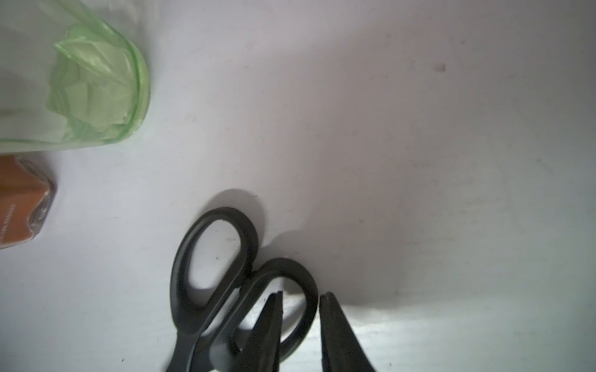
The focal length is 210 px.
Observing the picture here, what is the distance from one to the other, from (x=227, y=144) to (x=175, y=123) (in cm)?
2.8

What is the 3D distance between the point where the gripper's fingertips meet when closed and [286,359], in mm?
32

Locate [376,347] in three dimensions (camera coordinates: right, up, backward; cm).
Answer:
(3.7, -7.0, -9.7)

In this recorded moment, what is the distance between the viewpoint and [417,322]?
0.092 metres

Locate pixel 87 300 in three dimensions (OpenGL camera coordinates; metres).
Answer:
(-0.120, -0.062, -0.119)

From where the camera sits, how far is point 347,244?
9.4 cm

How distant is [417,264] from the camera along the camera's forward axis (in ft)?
0.294

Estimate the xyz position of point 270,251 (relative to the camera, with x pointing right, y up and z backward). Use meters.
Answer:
(-0.013, -0.030, -0.100)

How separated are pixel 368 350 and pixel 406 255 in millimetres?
46

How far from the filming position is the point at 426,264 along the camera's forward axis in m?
0.089

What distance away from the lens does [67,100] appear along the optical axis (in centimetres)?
7.2

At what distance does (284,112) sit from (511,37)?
0.088m

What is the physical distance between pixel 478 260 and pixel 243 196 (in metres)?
0.103

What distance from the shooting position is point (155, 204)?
0.106 metres

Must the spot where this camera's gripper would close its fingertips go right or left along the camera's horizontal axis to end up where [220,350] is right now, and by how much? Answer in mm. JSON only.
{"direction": "left", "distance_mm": 37}

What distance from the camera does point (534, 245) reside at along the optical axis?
0.082 m

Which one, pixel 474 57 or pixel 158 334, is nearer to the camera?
pixel 474 57

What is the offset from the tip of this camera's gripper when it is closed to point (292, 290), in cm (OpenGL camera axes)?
(-0.3, 0.4, -0.4)

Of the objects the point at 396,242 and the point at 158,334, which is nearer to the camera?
the point at 396,242

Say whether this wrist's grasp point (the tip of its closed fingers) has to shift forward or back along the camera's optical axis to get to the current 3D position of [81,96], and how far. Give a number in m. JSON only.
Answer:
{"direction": "back", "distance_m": 0.020}

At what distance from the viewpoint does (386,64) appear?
8.3cm

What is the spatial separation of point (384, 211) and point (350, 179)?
0.019m

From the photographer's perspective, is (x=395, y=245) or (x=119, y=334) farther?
(x=119, y=334)

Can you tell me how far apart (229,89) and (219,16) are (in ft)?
0.094

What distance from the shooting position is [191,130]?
0.324 feet
